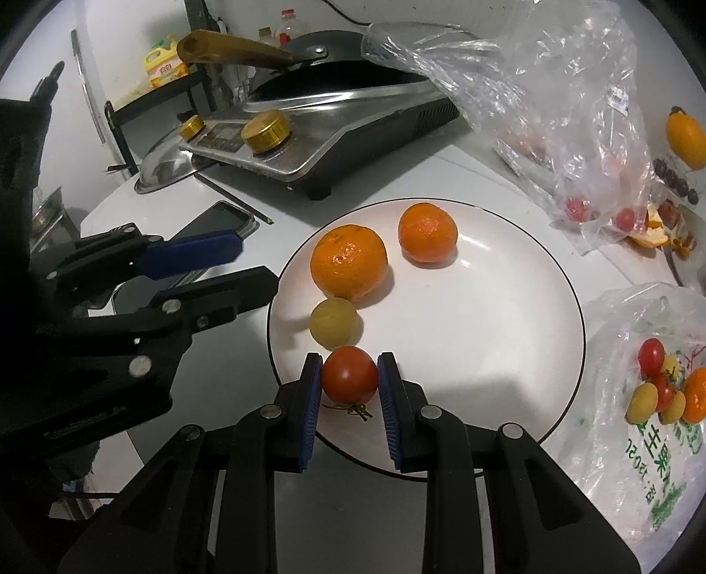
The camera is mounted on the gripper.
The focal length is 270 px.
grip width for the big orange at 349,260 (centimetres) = 4
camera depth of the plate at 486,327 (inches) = 6
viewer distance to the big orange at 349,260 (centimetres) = 14
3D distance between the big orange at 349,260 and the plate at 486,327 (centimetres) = 9
